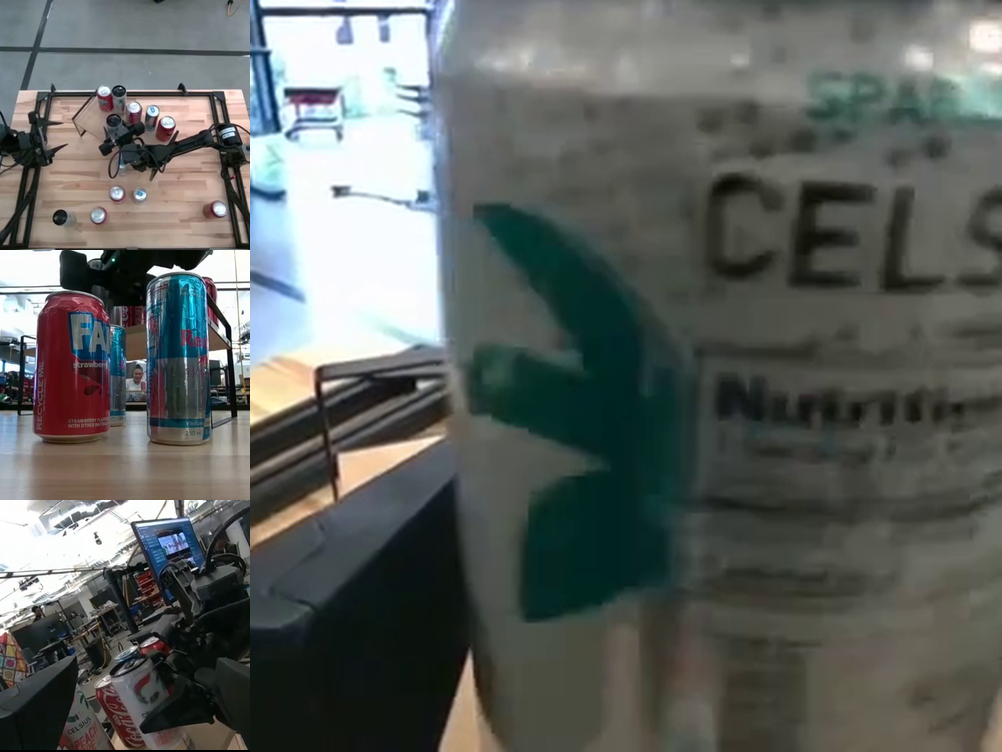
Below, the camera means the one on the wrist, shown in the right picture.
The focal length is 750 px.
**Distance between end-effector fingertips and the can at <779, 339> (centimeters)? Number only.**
5.8

